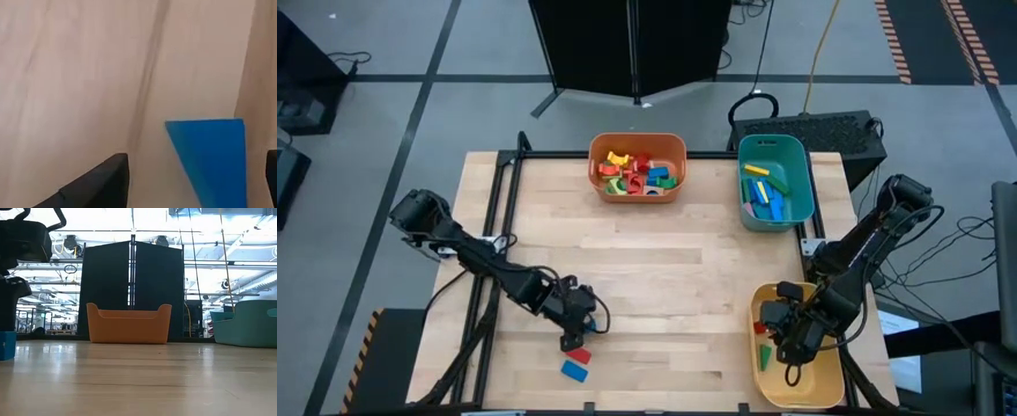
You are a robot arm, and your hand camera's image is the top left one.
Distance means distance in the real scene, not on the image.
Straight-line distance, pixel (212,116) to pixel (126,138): 1.6 inches.
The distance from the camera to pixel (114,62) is 5.4 inches.
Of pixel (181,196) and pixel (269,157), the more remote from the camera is pixel (181,196).
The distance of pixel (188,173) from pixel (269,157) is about 1.7 inches.
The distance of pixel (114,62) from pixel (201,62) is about 1.6 inches.
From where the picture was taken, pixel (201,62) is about 5.6 inches away.
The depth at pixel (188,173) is 5.2 inches.
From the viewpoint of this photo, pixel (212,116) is 5.5 inches away.
